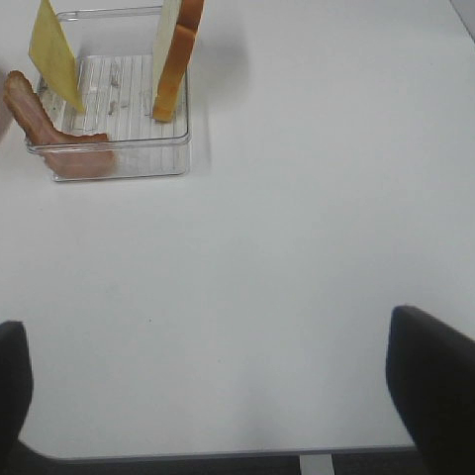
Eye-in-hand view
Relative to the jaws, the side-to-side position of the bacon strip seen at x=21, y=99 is 0.134 m left.
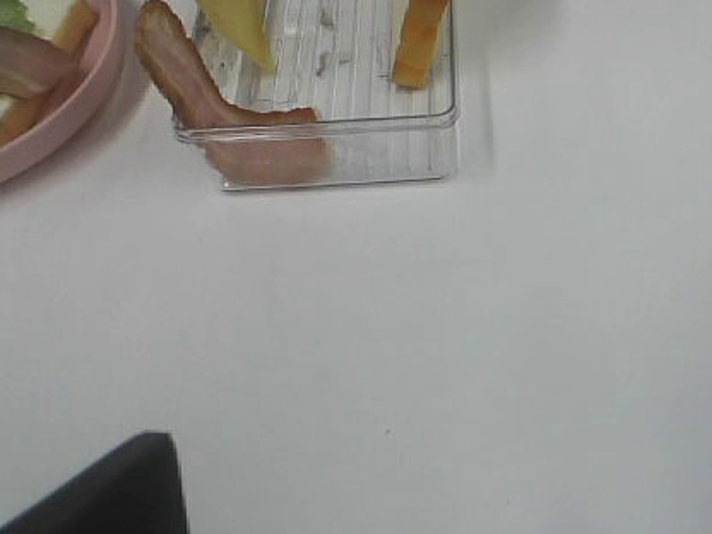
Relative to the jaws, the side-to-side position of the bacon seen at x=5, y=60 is 0.241 m left.
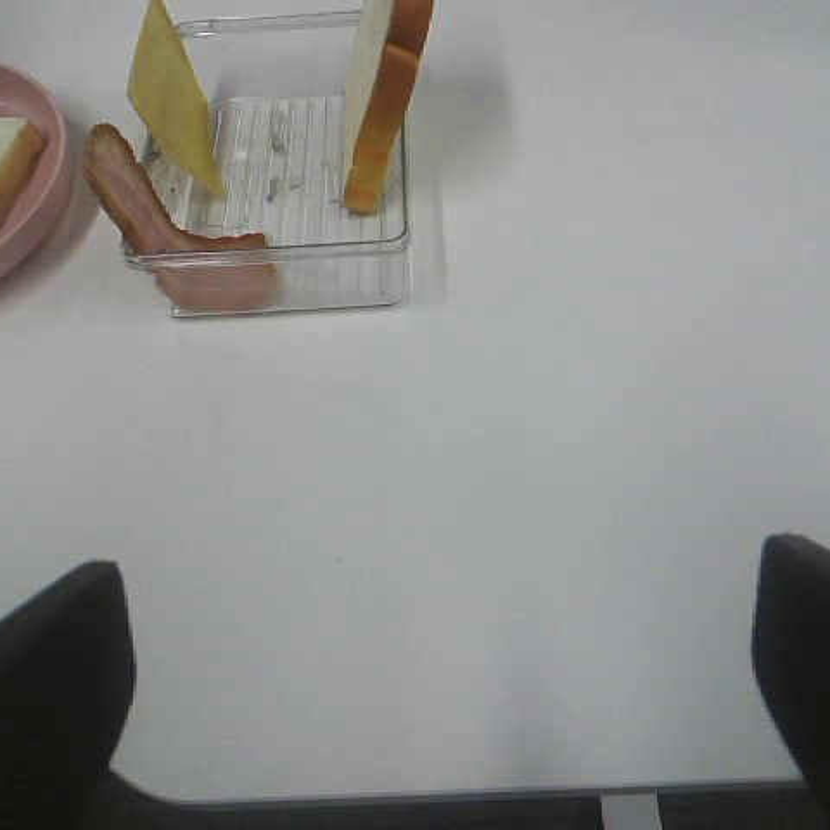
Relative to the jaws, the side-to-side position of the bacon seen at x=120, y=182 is 0.133 m left.
